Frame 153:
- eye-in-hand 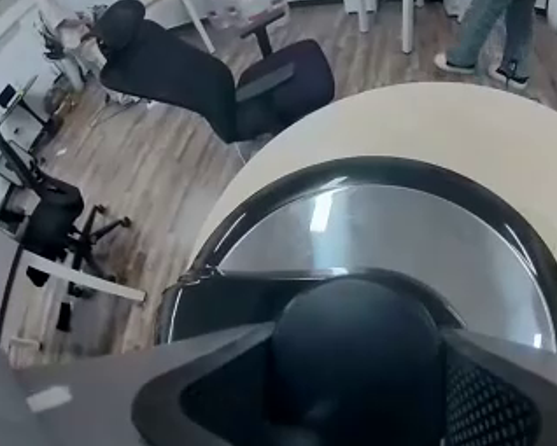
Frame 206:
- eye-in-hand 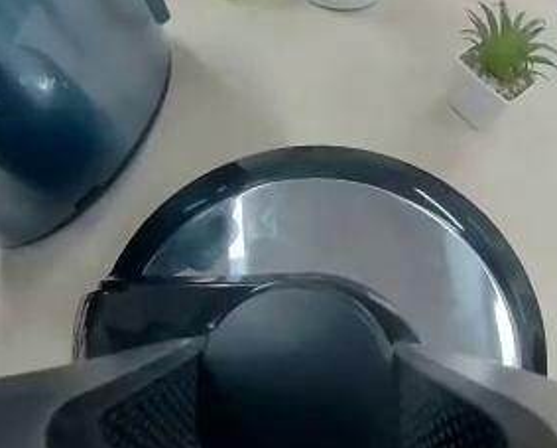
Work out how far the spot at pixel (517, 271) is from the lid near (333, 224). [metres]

0.11

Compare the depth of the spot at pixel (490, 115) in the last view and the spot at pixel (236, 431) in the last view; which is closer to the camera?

spot at pixel (236, 431) in the last view

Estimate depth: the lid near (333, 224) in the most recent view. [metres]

0.15

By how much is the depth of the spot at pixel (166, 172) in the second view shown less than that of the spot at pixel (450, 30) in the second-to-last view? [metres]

1.32

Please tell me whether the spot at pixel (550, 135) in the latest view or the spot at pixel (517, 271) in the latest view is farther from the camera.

spot at pixel (550, 135) in the latest view

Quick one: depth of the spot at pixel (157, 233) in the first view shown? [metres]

1.73

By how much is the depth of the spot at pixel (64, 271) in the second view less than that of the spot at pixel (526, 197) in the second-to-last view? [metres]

0.13

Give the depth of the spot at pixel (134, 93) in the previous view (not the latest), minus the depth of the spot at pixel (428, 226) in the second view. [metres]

0.76

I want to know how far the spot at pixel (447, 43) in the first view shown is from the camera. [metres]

1.50

